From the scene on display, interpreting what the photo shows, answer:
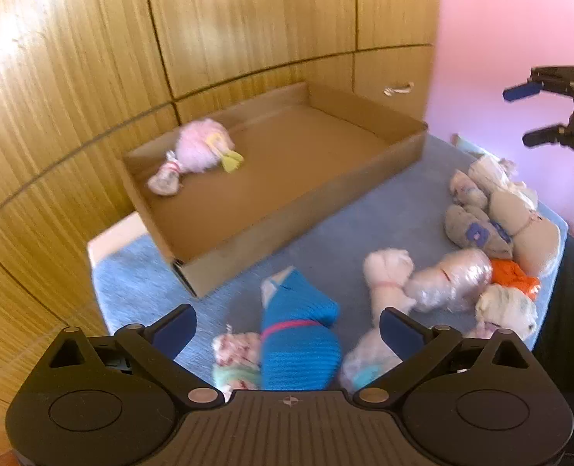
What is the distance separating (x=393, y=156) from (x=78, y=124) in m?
0.36

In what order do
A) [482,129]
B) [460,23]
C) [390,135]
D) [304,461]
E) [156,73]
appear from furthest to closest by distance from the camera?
[482,129] → [460,23] → [390,135] → [156,73] → [304,461]

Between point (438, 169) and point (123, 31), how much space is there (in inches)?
16.41

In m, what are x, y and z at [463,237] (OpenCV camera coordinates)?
(0.160, 0.002, 0.230)

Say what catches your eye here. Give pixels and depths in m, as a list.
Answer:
- blue mat (136,279): 0.258 m

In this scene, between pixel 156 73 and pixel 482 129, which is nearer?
pixel 156 73

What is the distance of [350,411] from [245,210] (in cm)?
24.6

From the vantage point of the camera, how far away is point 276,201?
0.29m

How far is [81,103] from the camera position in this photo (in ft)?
0.80

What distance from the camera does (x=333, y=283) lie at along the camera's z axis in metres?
0.24

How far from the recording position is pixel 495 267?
199 mm

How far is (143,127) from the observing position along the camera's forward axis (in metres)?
0.32

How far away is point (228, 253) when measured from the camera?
0.709 feet

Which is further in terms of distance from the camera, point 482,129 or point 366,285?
point 482,129

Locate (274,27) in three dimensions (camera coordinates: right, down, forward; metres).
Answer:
(-0.019, -0.287, 0.329)

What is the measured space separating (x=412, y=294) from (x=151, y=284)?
0.23 metres

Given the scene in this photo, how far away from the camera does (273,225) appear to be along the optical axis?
231mm

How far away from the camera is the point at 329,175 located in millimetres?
311
